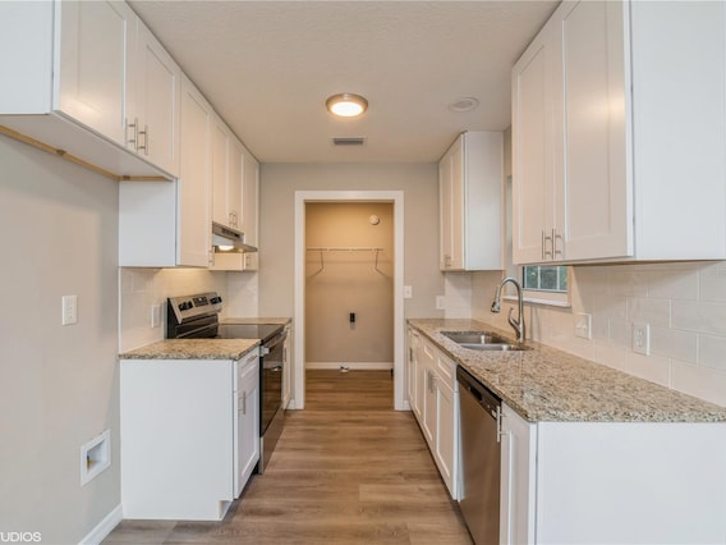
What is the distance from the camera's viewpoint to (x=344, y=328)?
17.5 ft

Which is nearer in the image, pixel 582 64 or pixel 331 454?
pixel 582 64

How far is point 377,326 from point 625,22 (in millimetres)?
4467

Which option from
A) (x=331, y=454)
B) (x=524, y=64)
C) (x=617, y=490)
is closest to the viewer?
(x=617, y=490)

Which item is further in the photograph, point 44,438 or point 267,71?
point 267,71

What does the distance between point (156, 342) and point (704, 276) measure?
8.59 ft

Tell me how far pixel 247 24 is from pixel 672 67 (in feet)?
5.20

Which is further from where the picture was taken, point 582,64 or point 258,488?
point 258,488

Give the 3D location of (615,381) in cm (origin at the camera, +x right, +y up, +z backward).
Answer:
(98, -43, -149)

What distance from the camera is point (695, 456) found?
1.17m

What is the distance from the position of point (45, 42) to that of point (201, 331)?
1.94 m

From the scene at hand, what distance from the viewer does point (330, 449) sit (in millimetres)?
2781

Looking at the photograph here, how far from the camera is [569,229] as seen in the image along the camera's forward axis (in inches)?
57.9

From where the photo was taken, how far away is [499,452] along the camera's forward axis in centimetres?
143

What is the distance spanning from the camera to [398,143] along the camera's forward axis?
3105mm

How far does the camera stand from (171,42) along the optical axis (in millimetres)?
1725

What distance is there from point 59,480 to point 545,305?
8.46ft

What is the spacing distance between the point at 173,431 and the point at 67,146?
4.68 ft

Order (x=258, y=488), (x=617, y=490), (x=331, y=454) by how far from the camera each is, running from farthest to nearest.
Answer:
(x=331, y=454)
(x=258, y=488)
(x=617, y=490)

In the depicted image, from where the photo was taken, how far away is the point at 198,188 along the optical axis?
87.1 inches

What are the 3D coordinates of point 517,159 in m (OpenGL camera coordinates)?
(0.78, 0.57, -1.92)

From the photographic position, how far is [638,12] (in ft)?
3.86

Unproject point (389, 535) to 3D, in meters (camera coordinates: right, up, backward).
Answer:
(0.13, -1.33, -1.89)
